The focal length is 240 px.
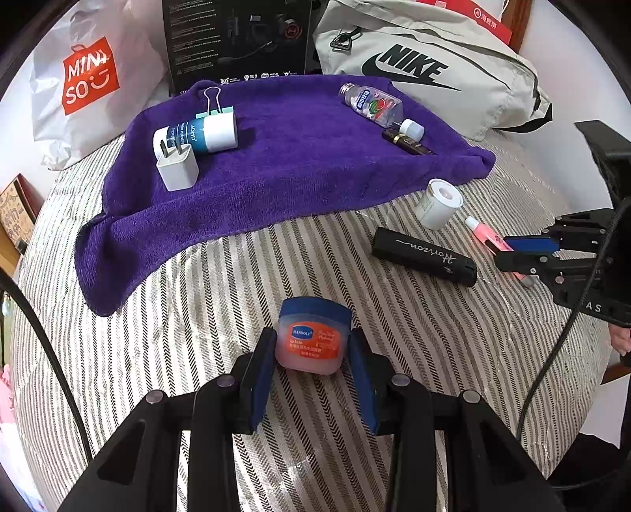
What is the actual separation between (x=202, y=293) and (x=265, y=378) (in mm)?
73

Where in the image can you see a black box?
(236,39)

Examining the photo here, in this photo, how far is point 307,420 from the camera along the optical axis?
0.105m

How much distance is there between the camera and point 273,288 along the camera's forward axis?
140 millimetres

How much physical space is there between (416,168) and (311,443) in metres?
0.191

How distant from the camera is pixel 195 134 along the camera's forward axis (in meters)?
0.160

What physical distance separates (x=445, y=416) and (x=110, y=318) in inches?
7.47

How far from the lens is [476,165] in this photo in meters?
0.176

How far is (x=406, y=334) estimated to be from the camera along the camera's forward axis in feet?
0.430

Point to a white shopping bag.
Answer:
[90,75]

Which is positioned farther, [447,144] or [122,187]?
[447,144]

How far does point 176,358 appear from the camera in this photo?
11.5 cm

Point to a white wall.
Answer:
(12, 117)

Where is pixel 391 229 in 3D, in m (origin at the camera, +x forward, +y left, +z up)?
(0.168, -0.057, 0.032)

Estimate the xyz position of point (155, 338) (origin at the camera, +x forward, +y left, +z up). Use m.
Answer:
(0.119, 0.093, -0.039)

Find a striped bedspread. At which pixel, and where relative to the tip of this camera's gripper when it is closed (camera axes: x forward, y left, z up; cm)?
(315, 255), offset (2.1, -0.2, 4.6)

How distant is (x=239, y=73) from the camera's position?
263 mm

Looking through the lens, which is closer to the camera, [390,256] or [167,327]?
[167,327]

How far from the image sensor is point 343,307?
118 millimetres

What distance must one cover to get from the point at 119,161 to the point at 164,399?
19.8cm
